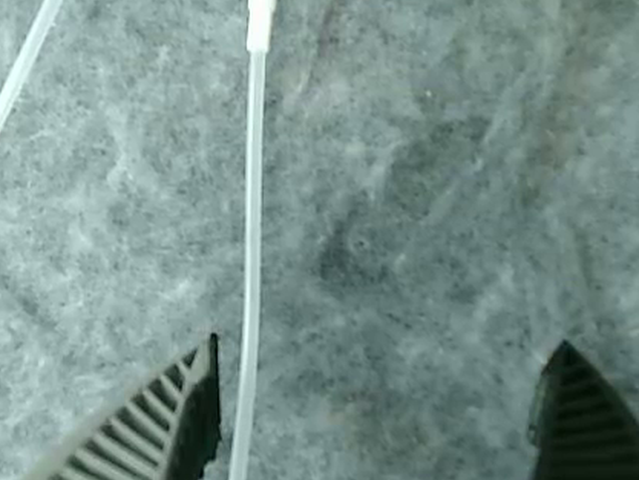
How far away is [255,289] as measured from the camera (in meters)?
0.131

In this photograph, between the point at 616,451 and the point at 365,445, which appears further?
the point at 365,445

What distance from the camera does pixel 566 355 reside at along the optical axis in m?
0.118

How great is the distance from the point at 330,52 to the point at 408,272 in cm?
4.4

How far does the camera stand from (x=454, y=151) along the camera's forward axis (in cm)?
12.9

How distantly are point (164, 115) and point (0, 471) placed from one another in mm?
79

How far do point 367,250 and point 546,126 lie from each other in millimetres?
39

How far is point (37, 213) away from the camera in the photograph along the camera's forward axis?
138mm

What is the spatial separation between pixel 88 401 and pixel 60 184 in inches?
1.71

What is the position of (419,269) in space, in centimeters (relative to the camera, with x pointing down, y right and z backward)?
(0.5, 1.8, -12.8)

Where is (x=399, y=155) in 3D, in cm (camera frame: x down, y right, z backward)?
(-1.6, 1.5, -13.0)

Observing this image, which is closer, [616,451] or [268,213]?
[616,451]

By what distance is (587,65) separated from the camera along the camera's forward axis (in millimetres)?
128

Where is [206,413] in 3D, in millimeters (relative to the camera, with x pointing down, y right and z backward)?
(28, -18, -110)

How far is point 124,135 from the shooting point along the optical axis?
13.7 centimetres

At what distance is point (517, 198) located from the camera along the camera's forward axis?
127 millimetres

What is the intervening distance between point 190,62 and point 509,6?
6.0 cm

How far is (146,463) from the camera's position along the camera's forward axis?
0.093 meters

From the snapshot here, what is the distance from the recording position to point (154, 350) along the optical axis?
0.437ft

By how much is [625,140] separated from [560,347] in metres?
0.039
